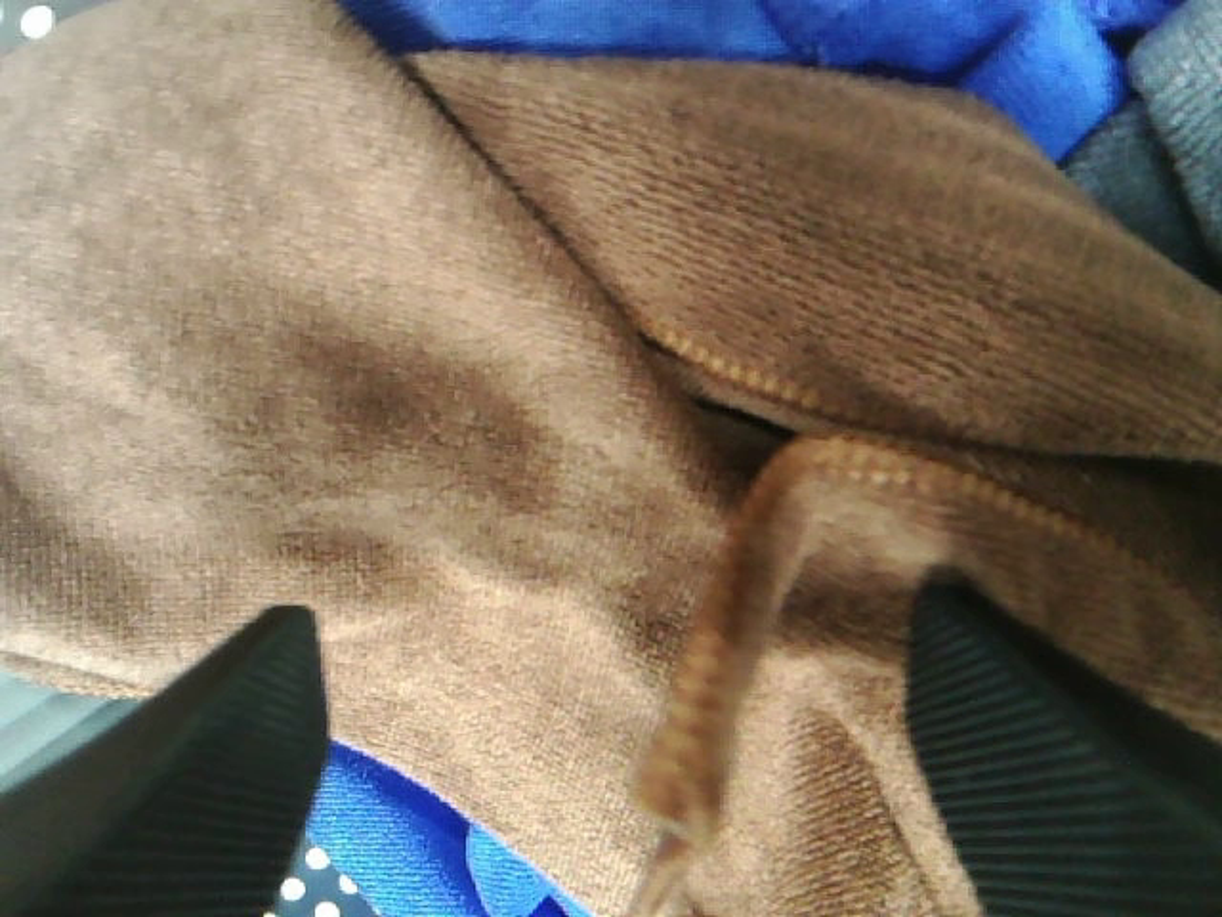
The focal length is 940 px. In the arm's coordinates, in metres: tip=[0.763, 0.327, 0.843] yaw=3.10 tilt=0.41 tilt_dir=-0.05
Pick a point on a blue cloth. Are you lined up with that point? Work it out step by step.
Blue cloth: at (1041, 58)
Going straight down, the gripper lands at: (675, 566)
Error right in the image ≈ 0.039 m
Error up in the image ≈ 0.075 m
Image right, in the arm's axes = (cos(yaw), sin(yaw)) = (cos(3.10), sin(3.10)) = (-0.999, 0.042)
Image up, in the arm's axes = (-sin(yaw), cos(yaw)) = (-0.042, -0.999)
Move = error right × image right + error up × image up = 0.039 × (-0.999, 0.042) + 0.075 × (-0.042, -0.999) = (-0.042, -0.073) m
Target = tip + move = (0.763, 0.327) + (-0.042, -0.073) = (0.721, 0.254) m
Length of the move = √((-0.042)² + (-0.073)²) = 0.084 m
Lined up (within 0.02 m)? 0.084 ≥ 0.02, so no
